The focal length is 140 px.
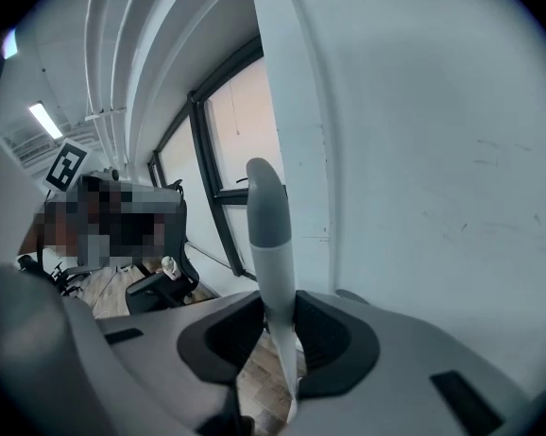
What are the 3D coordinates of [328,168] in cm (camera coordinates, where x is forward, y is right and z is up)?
(27.2, 11.2, 10.2)

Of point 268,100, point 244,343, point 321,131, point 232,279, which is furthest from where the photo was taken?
point 232,279

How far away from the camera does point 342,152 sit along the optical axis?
0.883ft

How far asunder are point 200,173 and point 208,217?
53.9 cm

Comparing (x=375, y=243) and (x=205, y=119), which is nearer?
(x=375, y=243)

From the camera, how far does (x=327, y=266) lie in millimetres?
354

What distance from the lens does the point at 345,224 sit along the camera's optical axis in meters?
0.323

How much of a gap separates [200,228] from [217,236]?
431mm

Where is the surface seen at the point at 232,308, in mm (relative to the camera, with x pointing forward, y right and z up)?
(76, -25, -54)

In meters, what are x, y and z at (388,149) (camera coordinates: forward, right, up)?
(0.212, 0.221, 0.133)

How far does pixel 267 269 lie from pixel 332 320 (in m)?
0.046

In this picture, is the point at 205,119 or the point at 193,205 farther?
the point at 193,205

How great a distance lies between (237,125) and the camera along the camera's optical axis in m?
0.793

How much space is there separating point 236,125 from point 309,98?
732 millimetres

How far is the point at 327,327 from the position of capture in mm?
64

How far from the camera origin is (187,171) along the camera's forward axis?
1415 millimetres

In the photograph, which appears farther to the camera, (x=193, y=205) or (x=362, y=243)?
(x=193, y=205)

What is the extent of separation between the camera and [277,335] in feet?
0.310

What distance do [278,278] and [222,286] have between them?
4.964ft

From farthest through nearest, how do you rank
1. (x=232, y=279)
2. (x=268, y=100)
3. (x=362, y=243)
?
(x=232, y=279)
(x=268, y=100)
(x=362, y=243)

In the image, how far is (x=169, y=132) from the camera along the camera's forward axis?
4.543ft

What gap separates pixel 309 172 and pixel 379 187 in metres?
0.151

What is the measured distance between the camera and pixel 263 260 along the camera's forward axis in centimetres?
7.9
